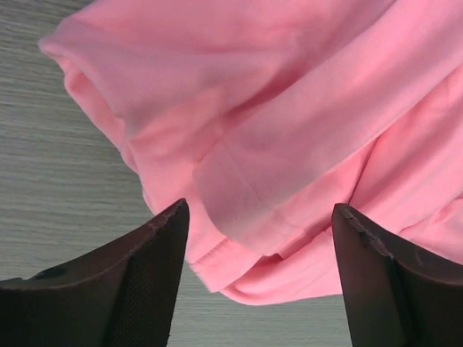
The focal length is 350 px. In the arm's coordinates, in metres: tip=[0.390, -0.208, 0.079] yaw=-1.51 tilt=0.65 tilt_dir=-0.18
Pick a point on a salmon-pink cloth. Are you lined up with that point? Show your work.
Salmon-pink cloth: at (272, 87)
Spot straight below the gripper: (253, 187)
Offset right in the picture ≈ 0.013 m
Offset up in the picture ≈ 0.049 m
Picture right, in the arm's axes = (cos(yaw), sin(yaw)) = (cos(-1.51), sin(-1.51)) = (0.061, -0.998)
Picture up, in the arm's axes = (-sin(yaw), cos(yaw)) = (0.998, 0.061)
Move = offset right × picture right + offset up × picture up = 0.013 × (0.061, -0.998) + 0.049 × (0.998, 0.061) = (0.050, -0.010) m
Target = tip + move = (0.390, -0.208) + (0.050, -0.010) = (0.440, -0.218) m
Length of the move = √(0.050² + (-0.010)²) = 0.051 m
Lined up (within 0.02 m)? 0.051 ≥ 0.02, so no
